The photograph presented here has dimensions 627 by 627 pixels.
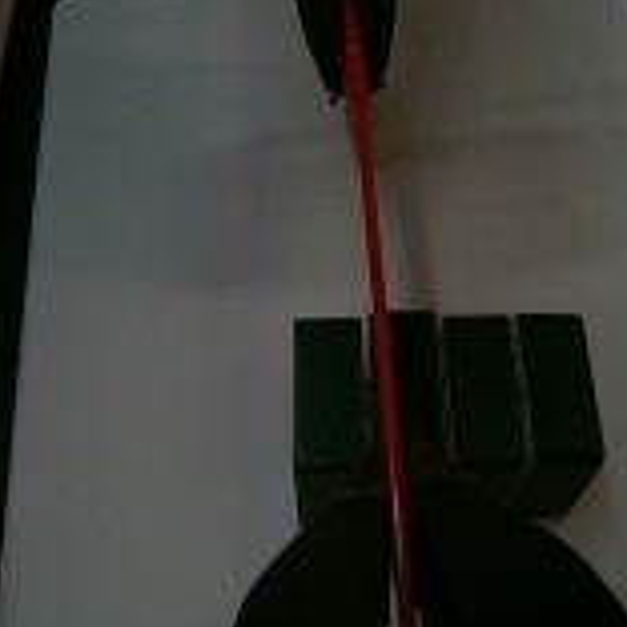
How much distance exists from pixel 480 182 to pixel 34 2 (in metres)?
0.20

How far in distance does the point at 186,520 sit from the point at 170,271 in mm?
70

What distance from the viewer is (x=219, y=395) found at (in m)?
0.21

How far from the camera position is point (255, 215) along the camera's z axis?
24.2 centimetres

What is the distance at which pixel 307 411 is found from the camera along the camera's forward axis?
0.531 ft

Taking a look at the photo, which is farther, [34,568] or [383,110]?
[383,110]

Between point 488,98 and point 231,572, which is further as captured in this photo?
point 488,98

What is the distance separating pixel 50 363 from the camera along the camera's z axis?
8.65 inches

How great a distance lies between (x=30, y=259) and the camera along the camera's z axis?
23.6 cm

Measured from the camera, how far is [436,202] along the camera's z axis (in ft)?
0.80

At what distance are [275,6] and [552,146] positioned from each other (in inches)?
5.00

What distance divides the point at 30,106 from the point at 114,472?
0.411ft

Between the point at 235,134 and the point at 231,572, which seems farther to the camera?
the point at 235,134

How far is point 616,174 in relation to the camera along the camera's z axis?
0.808 feet

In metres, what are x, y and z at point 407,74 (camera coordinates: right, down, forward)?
(0.040, -0.075, 0.267)

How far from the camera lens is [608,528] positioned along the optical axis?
18.9cm

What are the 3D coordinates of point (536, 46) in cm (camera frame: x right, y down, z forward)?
(9.8, -8.8, 27.4)

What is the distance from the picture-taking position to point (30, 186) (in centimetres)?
24.9

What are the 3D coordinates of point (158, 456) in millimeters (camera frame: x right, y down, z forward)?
(-49, 35, 206)

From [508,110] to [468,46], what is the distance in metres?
0.03

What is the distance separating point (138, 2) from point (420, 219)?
0.14 m
